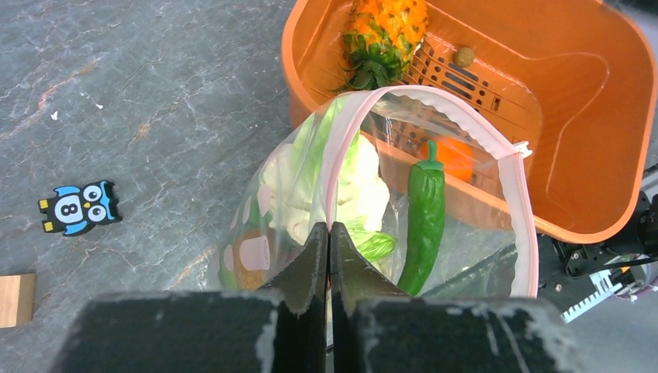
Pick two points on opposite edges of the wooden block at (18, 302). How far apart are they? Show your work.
Real size: about 5.0 cm
Edges: (18, 274), (18, 325)
Apparent size = 325 - 274 = 51 px
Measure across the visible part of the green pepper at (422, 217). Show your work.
Real size: about 2.6 cm
Edges: (408, 216), (444, 220)
Apparent size = sqrt((444 - 408)^2 + (220 - 216)^2) = 36 px
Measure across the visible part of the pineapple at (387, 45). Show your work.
Real size: about 8.9 cm
Edges: (344, 45), (420, 45)
Apparent size = 420 - 344 = 76 px
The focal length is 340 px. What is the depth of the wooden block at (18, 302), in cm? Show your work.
Depth = focal length * real size / apparent size = 340 * 5.0 / 51 = 33.3 cm
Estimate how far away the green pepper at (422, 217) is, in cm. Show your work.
Depth = focal length * real size / apparent size = 340 * 2.6 / 36 = 24.6 cm
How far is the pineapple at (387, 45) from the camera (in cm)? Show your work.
Depth = focal length * real size / apparent size = 340 * 8.9 / 76 = 39.8 cm
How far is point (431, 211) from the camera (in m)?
0.246
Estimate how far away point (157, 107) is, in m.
0.411
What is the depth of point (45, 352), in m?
0.348
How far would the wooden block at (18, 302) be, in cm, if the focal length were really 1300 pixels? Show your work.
Depth = focal length * real size / apparent size = 1300 * 5.0 / 51 = 127.5 cm
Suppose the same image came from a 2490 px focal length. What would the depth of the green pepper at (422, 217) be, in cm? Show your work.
Depth = focal length * real size / apparent size = 2490 * 2.6 / 36 = 179.8 cm
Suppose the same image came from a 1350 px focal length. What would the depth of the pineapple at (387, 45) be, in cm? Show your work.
Depth = focal length * real size / apparent size = 1350 * 8.9 / 76 = 158.1 cm
